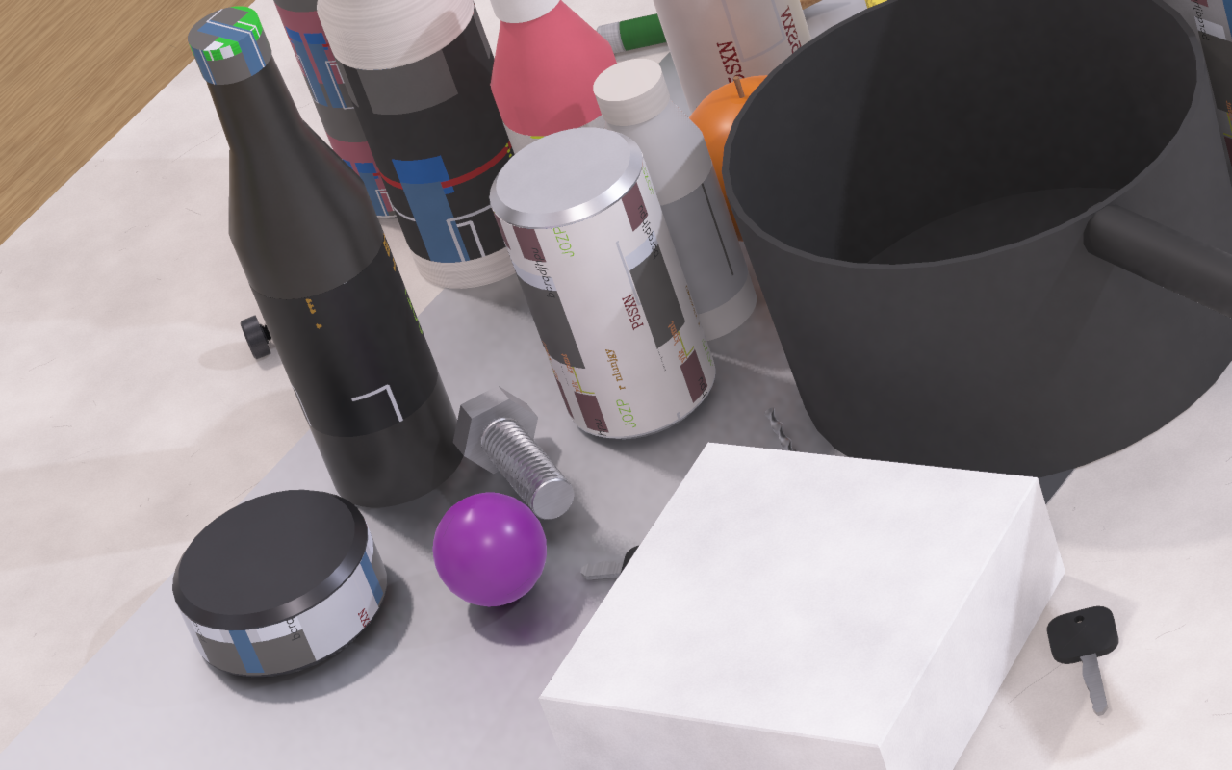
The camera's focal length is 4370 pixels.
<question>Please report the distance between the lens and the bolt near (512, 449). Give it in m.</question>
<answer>1.83</answer>
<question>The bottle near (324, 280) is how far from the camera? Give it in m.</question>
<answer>1.79</answer>
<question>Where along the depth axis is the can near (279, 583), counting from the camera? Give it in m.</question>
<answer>1.79</answer>
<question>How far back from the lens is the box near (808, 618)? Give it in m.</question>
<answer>1.65</answer>
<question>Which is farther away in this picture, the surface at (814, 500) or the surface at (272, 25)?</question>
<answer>surface at (272, 25)</answer>
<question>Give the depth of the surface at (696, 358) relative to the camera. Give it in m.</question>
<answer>1.85</answer>
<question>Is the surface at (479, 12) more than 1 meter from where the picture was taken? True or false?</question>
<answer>true</answer>
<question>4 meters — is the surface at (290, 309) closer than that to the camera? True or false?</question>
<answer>true</answer>
